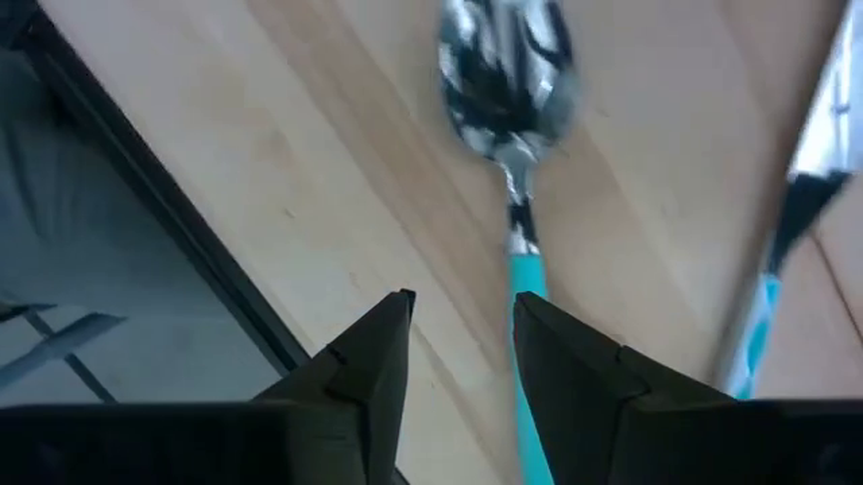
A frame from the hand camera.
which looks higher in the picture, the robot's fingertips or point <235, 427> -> The robot's fingertips.
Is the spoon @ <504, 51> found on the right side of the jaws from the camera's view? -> Yes.
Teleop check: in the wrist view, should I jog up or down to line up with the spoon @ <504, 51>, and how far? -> Up: 6.3cm.
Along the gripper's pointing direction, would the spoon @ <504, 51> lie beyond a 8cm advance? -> No.
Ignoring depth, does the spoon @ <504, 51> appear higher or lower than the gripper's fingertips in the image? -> Higher.
